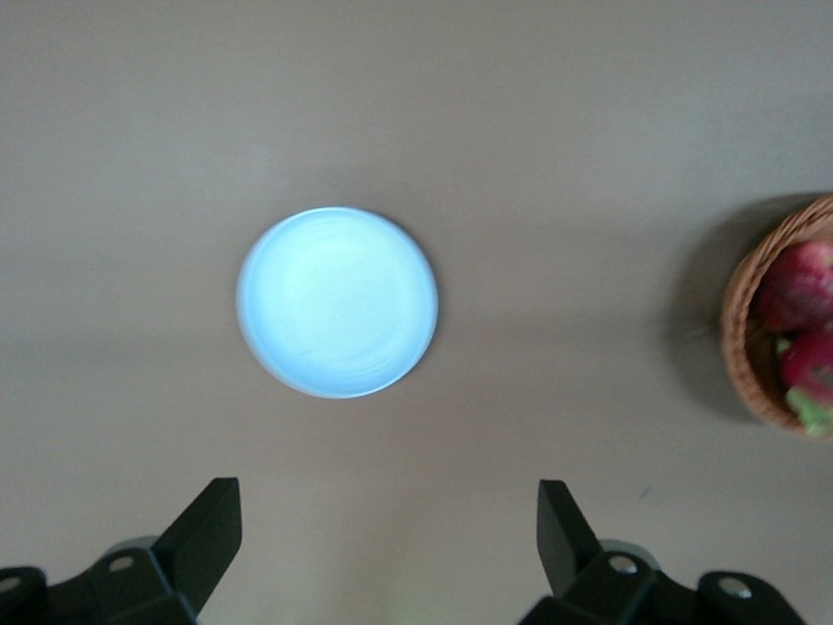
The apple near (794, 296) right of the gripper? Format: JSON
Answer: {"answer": true}
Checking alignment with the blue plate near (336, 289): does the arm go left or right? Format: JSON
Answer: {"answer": "left"}
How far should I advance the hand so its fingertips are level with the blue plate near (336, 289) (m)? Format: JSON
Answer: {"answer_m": 0.370}
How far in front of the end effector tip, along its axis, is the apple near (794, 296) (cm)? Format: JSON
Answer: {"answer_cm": 28.0}
